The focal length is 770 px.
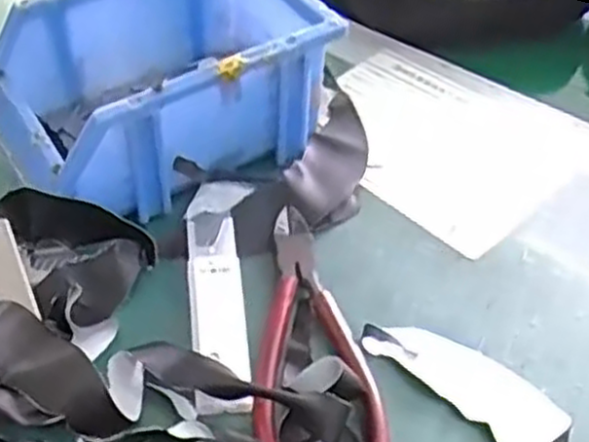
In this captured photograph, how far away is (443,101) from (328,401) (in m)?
0.26

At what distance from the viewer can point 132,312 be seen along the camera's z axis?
37.3 cm

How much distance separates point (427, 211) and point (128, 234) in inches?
6.35

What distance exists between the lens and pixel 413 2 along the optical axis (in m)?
0.53

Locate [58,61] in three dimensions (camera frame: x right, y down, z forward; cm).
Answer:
(-14.0, -9.5, 45.7)

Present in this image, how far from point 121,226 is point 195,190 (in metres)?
0.05

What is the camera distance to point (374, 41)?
1.759ft

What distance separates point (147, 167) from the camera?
39.3 centimetres

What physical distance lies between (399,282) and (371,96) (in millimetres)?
150

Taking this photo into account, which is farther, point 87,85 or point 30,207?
point 87,85

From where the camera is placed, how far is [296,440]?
1.027 ft

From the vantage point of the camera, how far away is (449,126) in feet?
1.60

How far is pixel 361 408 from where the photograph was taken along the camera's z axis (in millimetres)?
337

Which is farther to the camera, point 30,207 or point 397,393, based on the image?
point 30,207

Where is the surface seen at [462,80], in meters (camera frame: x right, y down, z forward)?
(0.106, -0.089, 0.523)

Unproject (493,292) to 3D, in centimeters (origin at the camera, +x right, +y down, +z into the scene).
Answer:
(9.7, 3.6, 39.4)

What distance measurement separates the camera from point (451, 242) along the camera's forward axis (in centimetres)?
41.5

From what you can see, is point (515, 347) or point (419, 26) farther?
point (419, 26)

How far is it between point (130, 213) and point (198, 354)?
0.348 ft

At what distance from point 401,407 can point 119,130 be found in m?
0.18

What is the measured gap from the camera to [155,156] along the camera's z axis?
0.39m

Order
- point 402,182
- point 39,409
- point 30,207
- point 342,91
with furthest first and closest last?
point 342,91 → point 402,182 → point 30,207 → point 39,409

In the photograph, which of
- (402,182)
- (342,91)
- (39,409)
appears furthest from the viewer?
(342,91)
